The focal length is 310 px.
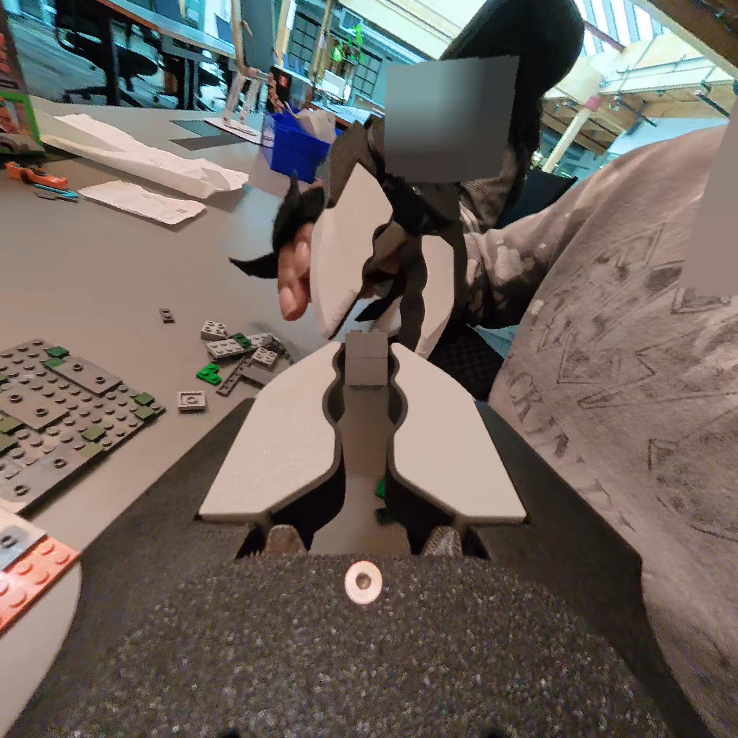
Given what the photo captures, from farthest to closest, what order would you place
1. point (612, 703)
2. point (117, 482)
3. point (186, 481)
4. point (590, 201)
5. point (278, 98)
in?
point (278, 98) > point (590, 201) > point (117, 482) > point (186, 481) > point (612, 703)

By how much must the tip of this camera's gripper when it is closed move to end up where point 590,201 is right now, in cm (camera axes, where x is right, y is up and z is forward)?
(21.6, 15.3, 15.7)

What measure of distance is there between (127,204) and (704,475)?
559mm

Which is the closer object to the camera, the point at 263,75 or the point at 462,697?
the point at 462,697

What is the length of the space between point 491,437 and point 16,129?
1.917ft

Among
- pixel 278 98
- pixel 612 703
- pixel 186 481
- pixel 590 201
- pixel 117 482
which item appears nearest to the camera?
pixel 612 703

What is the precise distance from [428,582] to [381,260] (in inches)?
7.10

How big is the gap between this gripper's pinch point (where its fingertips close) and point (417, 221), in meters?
0.092

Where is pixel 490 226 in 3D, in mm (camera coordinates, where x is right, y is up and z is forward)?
(239, 281, 609)

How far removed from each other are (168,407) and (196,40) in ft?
11.951

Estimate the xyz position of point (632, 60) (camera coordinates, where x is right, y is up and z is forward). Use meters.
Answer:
(3.836, 4.479, 4.501)

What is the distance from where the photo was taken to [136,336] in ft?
0.782

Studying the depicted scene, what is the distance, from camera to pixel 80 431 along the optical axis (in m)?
0.172

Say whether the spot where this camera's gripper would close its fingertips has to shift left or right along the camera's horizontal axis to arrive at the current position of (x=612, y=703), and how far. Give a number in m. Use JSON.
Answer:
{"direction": "right", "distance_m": 0.031}

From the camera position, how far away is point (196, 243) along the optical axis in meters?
0.369

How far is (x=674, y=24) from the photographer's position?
3.317m

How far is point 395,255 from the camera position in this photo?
0.657 feet

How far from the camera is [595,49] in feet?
16.230

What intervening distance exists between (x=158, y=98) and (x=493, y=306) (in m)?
5.077

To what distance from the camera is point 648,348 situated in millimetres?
202

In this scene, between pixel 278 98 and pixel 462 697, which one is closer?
pixel 462 697

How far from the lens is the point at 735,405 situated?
158 millimetres

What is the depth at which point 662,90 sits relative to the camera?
4306 millimetres

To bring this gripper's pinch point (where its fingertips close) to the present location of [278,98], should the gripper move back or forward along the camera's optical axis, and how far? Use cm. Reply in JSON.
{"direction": "forward", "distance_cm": 72.1}

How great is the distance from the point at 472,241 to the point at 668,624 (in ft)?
1.229

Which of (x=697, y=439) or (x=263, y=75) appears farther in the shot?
(x=263, y=75)

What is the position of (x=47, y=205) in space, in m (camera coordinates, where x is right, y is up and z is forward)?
(-0.327, 0.166, 0.314)
